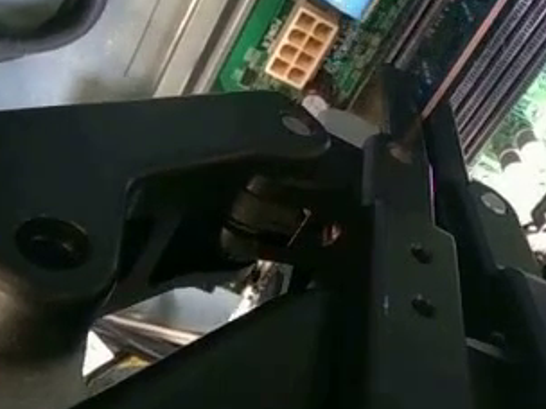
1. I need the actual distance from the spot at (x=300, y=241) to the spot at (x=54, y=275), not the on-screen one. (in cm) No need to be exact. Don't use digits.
Five centimetres.
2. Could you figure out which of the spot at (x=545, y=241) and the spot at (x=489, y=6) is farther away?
The spot at (x=545, y=241).
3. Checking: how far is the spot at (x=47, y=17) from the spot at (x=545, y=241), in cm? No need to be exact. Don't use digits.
Fifteen centimetres.
